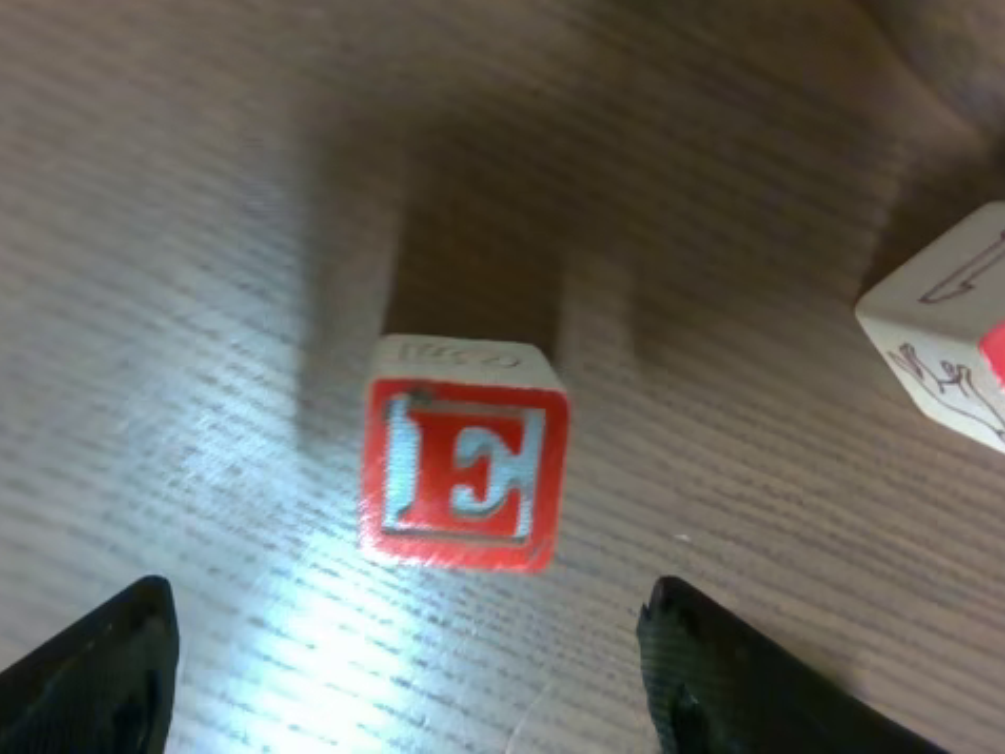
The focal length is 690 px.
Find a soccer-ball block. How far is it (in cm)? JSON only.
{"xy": [968, 319], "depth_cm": 10.0}
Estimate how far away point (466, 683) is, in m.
0.149
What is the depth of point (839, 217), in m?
0.120
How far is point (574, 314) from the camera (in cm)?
12.7
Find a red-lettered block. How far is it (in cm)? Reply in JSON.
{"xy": [466, 397], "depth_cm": 10.0}
